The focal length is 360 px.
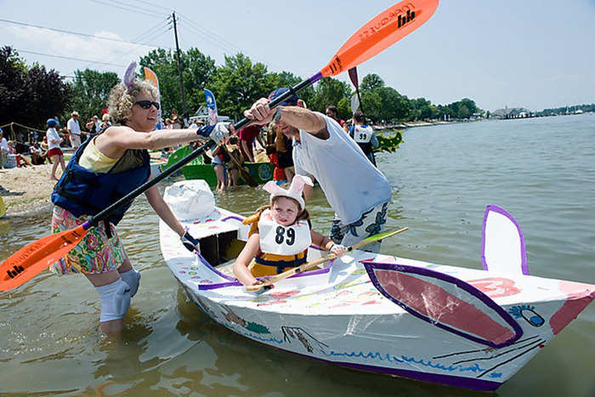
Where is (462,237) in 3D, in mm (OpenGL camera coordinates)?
(2210, -523, -4859)

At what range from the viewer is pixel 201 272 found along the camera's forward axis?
10.2ft

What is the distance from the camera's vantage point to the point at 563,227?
192 inches

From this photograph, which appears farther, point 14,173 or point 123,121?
point 14,173

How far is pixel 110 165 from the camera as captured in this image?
2355 millimetres

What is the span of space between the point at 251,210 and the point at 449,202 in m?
3.84

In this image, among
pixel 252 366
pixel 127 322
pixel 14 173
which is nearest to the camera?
pixel 252 366

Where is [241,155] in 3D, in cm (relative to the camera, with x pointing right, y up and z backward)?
(-145, 111, -950)

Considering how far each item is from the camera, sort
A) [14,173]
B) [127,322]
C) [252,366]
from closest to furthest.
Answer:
[252,366] < [127,322] < [14,173]

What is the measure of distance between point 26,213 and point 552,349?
9.14 metres

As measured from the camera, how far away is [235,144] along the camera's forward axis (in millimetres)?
9273

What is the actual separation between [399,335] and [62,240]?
87.5 inches

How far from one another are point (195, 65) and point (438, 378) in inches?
2106

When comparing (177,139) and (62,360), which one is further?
(62,360)

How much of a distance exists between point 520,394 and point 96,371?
2764 millimetres

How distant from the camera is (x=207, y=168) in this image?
33.5 feet

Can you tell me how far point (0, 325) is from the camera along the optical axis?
3311mm

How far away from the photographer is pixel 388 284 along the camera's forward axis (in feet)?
5.80

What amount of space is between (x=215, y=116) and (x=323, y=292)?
251 cm

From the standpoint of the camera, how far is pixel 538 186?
750cm

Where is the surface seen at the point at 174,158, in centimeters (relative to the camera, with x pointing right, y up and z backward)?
(-322, 105, -953)

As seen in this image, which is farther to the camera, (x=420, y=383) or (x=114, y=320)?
(x=114, y=320)

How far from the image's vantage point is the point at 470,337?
5.59 feet
